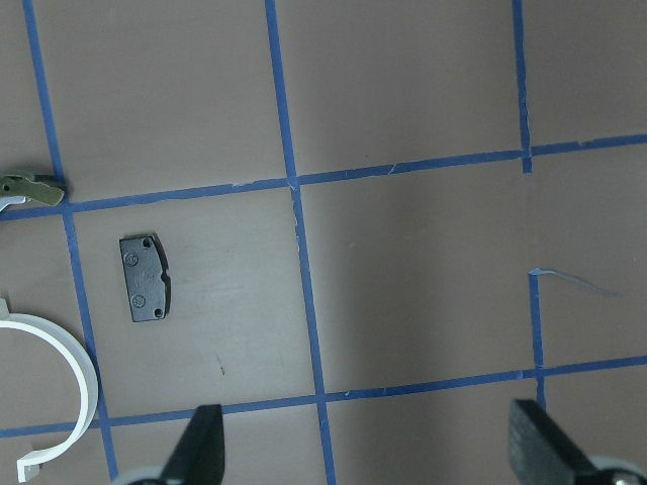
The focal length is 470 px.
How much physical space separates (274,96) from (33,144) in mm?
252

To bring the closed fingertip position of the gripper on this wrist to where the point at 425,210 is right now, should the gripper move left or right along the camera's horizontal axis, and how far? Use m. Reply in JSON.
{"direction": "right", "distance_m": 0.091}

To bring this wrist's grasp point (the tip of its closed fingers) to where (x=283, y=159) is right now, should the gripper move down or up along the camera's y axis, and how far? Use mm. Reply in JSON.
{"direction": "up", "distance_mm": 145}

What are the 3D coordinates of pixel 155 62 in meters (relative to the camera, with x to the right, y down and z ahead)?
(-0.172, -0.183, 0.470)

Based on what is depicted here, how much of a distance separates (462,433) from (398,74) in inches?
15.47

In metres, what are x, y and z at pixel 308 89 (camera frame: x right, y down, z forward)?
(-0.018, -0.157, 0.474)

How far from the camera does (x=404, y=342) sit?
1.663ft

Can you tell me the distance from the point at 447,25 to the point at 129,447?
56.1 cm

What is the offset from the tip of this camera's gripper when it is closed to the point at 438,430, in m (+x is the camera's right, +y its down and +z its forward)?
(0.112, 0.150, 0.359)

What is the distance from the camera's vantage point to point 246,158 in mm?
482

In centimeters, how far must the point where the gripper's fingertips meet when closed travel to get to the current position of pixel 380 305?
34.5

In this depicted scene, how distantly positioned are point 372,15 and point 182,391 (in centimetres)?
44.1

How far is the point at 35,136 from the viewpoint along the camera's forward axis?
47.9 cm

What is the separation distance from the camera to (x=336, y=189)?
1.596ft

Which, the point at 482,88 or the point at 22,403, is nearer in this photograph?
the point at 482,88

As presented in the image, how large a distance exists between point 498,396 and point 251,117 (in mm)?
400

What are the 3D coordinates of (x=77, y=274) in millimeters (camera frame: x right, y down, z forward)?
(-264, 32, 496)

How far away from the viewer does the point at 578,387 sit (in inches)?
20.23

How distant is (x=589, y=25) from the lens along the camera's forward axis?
1.534ft

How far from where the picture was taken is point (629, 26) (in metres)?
0.468

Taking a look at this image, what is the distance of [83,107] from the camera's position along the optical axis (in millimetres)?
475

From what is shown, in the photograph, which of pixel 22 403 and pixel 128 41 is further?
pixel 22 403

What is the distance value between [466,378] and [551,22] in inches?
14.88

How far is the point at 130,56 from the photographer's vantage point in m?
0.470

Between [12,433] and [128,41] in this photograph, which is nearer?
[128,41]
